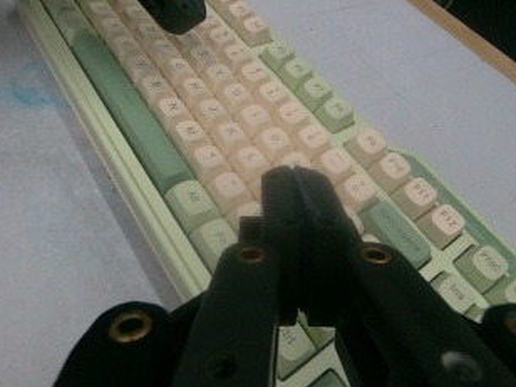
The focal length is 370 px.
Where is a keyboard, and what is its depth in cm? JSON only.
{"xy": [205, 106], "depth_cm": 19.8}
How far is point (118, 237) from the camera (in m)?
0.175
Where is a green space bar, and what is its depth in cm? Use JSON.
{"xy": [163, 163], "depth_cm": 17.2}
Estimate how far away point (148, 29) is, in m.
0.226
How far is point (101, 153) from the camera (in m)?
0.190
